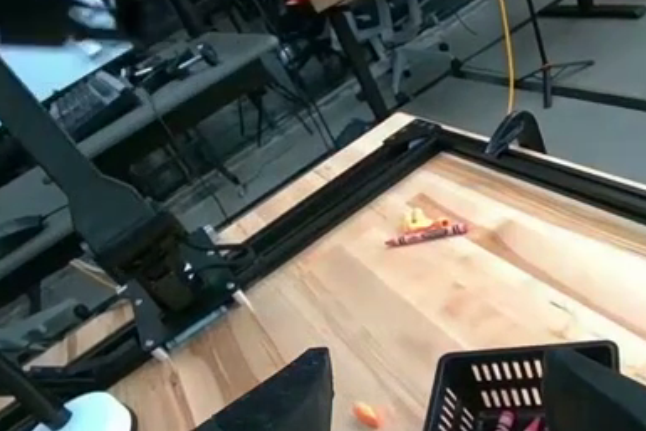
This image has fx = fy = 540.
<question>Does the gripper overshoot the pink crayon seen at column 505, row 421 with its fingertips when it advances 16 centimetres in its pointing direction?</question>
<answer>No.</answer>
<question>Moving left or right — which one takes the gripper away from the pink crayon seen at column 505, row 421?</question>
<answer>Left.</answer>
<question>Is the black basket seen at column 487, row 384 at a distance of at most 50 centimetres from the gripper's fingertips, in a straight line?</question>
<answer>Yes.</answer>
